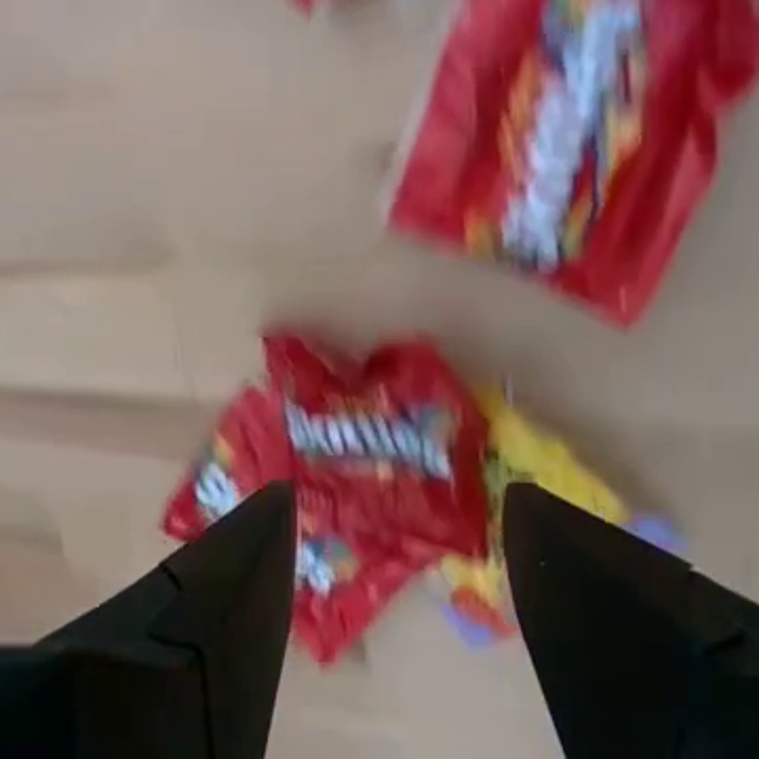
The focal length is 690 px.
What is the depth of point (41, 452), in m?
0.269
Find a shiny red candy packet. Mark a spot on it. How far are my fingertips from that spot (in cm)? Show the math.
Where the fingertips would meet: at (403, 501), depth ≈ 10.9 cm
Shiny red candy packet: at (580, 161), depth ≈ 15.6 cm
Forward = object depth - fingertip depth = 15.6 - 10.9 = 4.7 cm
Right of the fingertips ≈ 4.5 cm
Down from the fingertips ≈ -7.0 cm
Straight-line distance = √(forward² + right² + down²) = √(4.7² + 4.5² + (-7.0)²) = 9.6 cm
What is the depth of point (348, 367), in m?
0.207
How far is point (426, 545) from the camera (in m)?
0.207
